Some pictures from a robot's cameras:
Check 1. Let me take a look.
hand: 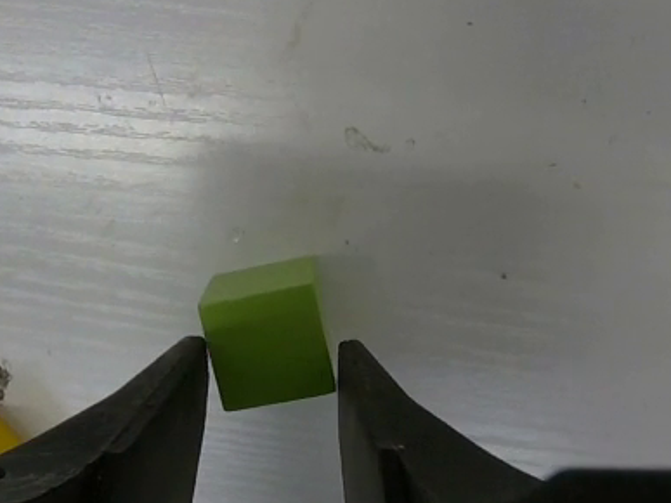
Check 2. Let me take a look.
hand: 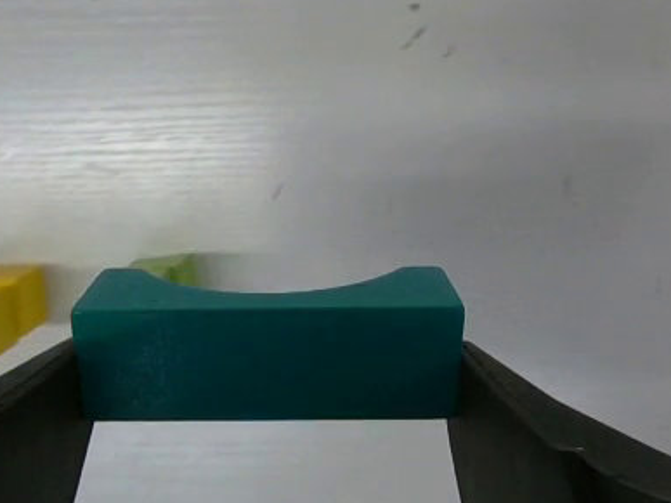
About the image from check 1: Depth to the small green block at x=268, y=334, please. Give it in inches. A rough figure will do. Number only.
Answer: 6
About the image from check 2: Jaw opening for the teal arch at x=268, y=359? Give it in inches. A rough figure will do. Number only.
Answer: 1
